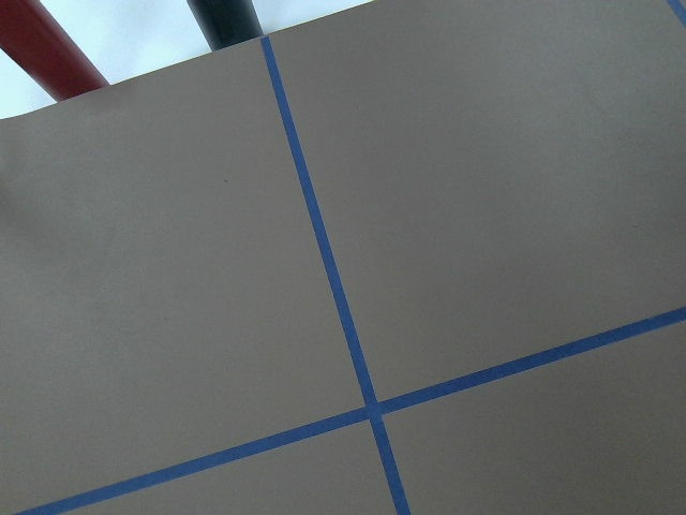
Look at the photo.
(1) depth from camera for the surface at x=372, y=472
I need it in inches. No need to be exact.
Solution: 15 in.
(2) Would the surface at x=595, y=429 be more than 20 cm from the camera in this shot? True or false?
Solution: True
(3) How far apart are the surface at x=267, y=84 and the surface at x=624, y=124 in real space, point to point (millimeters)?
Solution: About 345 mm.
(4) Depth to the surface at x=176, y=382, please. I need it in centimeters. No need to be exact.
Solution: It's about 43 cm away.
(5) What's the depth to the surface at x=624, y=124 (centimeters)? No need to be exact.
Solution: 45 cm or so.
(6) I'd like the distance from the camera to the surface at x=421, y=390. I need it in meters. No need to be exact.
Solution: 0.40 m.
